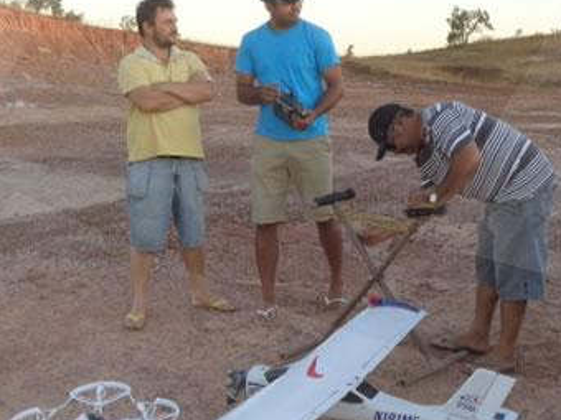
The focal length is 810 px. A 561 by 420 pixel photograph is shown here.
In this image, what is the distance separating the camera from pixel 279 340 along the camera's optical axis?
505 cm

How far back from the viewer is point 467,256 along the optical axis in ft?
22.3

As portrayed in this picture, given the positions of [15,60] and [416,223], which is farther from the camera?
[15,60]

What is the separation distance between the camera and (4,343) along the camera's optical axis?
510 centimetres

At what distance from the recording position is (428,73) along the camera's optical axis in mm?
28365

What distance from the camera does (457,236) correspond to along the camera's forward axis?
7.36 m

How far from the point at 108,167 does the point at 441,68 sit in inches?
861

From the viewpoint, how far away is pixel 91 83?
68.5 ft

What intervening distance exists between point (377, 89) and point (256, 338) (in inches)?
740

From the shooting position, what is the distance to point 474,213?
319 inches

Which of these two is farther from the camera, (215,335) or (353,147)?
(353,147)

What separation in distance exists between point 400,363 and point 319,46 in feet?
6.52

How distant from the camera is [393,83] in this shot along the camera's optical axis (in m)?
25.2

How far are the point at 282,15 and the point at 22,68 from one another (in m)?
17.4

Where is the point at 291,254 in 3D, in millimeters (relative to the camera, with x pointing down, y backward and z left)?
(373, -6865, -94)

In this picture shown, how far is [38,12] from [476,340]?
2273 cm

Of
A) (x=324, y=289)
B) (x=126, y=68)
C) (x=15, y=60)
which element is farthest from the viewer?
(x=15, y=60)

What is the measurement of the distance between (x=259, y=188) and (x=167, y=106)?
765mm

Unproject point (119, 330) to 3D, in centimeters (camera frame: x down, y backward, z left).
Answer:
(76, -525, 101)

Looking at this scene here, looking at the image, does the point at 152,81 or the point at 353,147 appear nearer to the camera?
the point at 152,81

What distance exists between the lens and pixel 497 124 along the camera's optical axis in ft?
13.7

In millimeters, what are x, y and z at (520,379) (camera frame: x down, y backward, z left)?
(932, -4411, -1317)

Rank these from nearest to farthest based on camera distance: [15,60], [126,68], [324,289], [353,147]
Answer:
[126,68] → [324,289] → [353,147] → [15,60]
